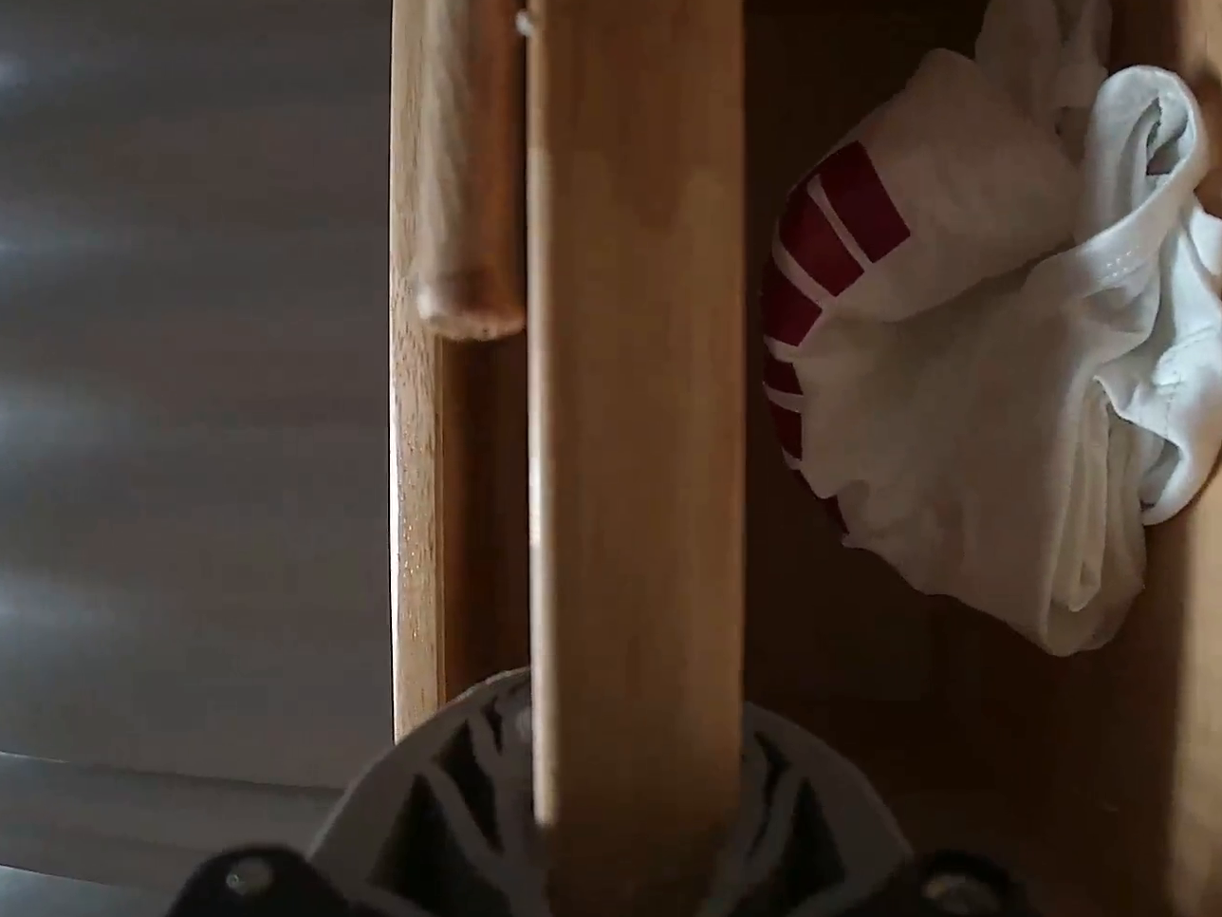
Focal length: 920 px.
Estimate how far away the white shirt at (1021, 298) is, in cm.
26.6
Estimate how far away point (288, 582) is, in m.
1.085
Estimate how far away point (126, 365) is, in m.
1.105
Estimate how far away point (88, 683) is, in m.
1.115
